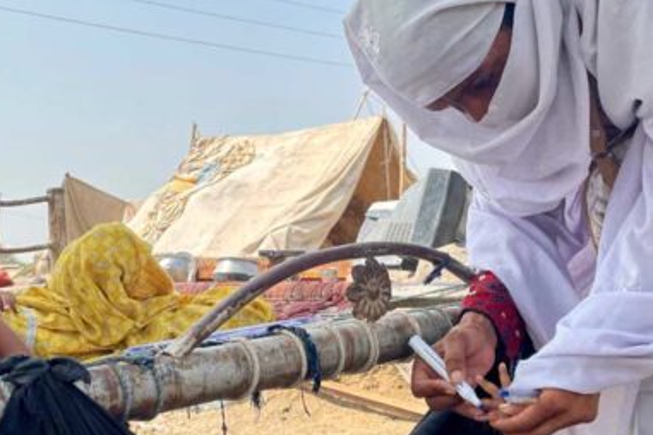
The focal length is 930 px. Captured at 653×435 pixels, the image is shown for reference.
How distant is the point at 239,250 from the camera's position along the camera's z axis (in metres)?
10.8

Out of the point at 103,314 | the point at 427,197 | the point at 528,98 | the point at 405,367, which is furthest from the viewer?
the point at 427,197

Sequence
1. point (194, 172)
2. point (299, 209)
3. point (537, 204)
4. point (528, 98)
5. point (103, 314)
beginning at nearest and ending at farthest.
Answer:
point (528, 98)
point (537, 204)
point (103, 314)
point (299, 209)
point (194, 172)

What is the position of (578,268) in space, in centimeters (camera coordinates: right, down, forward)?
(48, 10, 179)

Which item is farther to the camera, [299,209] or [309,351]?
[299,209]

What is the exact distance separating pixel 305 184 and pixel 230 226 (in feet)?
3.45

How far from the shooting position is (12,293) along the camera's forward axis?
133 inches

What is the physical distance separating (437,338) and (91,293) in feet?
4.91

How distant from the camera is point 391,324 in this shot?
2.06 metres

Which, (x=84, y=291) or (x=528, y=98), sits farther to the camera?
(x=84, y=291)

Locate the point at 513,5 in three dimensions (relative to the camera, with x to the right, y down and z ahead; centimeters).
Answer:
(27, -31, 139)

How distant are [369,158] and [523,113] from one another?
10466 millimetres

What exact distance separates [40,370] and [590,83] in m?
0.95

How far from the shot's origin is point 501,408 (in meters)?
1.46

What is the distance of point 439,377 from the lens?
5.60ft

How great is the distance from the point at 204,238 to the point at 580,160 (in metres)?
9.91

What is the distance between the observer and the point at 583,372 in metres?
1.36

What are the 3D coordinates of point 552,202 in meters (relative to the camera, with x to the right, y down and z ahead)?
(0.40, -0.03, 1.69)

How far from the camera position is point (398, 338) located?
2.05 metres

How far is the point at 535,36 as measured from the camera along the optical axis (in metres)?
1.40

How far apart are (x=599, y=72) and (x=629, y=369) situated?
1.44 feet

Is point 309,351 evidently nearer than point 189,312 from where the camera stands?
Yes

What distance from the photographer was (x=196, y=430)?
525cm
